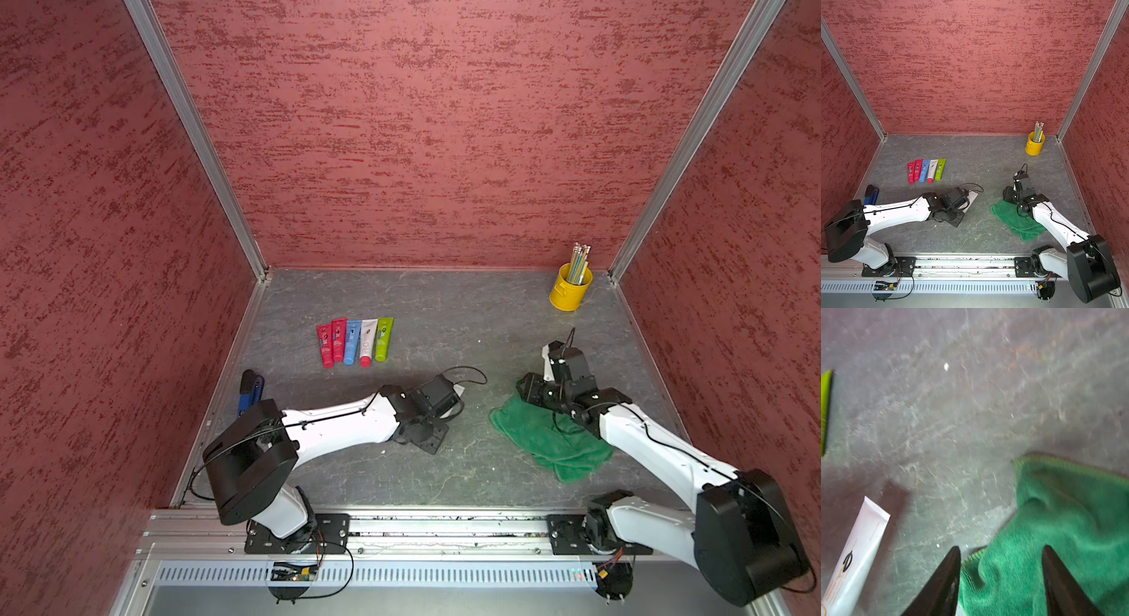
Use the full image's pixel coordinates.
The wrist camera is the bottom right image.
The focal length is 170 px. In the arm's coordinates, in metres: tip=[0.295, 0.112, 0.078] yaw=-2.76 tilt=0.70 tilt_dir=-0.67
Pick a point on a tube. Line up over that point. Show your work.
Tube: at (858, 555)
Going straight down, the gripper lands at: (1028, 530)
Offset right in the picture ≈ -0.171 m
Offset up in the picture ≈ -0.032 m
Picture right, in the arm's axes = (cos(yaw), sin(yaw)) = (cos(-2.76), sin(-2.76)) = (-0.928, -0.372)
Picture up, in the arm's axes = (-sin(yaw), cos(yaw)) = (0.372, -0.928)
Move = offset right × picture right + offset up × picture up = -0.171 × (-0.928, -0.372) + (-0.032) × (0.372, -0.928) = (0.147, 0.093) m
Target = tip + move = (0.295, 0.112) + (0.147, 0.093) = (0.442, 0.205) m
Distance to move = √(0.147² + 0.093²) = 0.174 m
Lined up already (within 0.02 m)? 0.174 ≥ 0.02, so no
